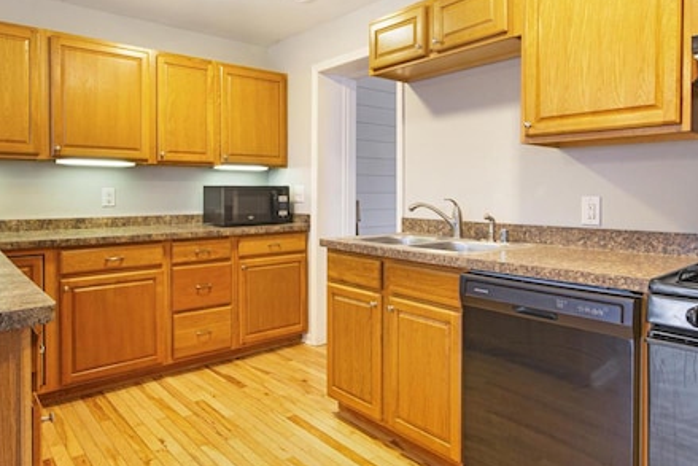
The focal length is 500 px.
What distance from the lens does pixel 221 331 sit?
134 inches

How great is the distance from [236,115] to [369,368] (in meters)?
2.24

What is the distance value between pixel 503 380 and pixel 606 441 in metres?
0.36

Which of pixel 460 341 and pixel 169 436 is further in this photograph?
pixel 169 436

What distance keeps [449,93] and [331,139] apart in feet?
4.08

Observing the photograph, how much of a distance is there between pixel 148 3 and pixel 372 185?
2.31 m

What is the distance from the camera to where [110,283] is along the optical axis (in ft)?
9.68

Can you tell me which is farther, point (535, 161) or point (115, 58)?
point (115, 58)

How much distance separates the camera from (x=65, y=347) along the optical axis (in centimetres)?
281

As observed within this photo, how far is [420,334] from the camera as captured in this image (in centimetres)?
207

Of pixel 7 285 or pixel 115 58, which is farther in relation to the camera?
pixel 115 58

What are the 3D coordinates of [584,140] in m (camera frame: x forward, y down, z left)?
(1.96, -0.36, -0.92)

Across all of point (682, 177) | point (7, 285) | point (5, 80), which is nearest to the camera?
point (7, 285)

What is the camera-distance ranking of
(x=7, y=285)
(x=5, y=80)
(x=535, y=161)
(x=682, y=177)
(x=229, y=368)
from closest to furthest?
(x=7, y=285) < (x=682, y=177) < (x=535, y=161) < (x=5, y=80) < (x=229, y=368)

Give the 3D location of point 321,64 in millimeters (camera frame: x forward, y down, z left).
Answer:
(3652, -1224, 193)

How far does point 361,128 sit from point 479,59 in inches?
85.1

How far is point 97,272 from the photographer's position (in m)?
2.90

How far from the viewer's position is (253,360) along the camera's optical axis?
3533mm

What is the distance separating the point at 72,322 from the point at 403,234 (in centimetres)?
191

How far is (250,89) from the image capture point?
379 cm

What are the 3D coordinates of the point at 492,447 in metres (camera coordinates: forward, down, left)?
(1.80, 0.76, -0.51)

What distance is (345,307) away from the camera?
2469 millimetres

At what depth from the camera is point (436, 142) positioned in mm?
2830
